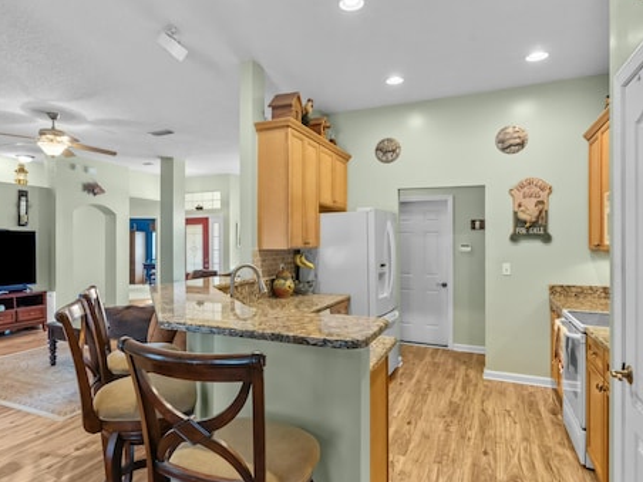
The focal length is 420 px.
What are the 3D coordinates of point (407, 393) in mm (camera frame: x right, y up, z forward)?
(766, -1392, 3949)

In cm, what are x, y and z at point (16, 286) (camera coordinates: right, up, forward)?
(-475, -71, 610)

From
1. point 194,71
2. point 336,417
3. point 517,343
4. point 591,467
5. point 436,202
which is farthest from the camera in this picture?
point 436,202

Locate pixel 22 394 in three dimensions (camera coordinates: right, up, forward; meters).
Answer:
(-2.75, -1.41, 3.60)

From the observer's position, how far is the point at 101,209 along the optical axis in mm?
7583

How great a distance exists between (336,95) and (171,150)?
3456mm

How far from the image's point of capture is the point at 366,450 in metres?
1.57

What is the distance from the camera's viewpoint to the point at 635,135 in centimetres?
154

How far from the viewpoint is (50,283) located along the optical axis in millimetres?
6645

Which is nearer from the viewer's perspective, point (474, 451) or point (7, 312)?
point (474, 451)

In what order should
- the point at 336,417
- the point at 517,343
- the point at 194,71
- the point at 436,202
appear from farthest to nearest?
the point at 436,202
the point at 517,343
the point at 194,71
the point at 336,417

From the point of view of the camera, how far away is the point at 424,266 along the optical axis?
570cm

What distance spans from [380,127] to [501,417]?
305cm

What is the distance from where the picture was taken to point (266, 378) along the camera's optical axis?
64.8 inches

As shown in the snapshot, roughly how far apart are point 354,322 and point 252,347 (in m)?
0.42

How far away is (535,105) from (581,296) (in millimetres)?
1836

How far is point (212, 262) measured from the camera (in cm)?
958

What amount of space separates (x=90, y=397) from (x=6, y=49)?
9.69 feet

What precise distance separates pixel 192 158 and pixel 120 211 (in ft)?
5.92

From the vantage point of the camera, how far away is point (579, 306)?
12.5ft

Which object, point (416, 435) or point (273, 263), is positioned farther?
point (273, 263)

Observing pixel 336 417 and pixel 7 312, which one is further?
pixel 7 312

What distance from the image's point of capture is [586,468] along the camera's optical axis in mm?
2711
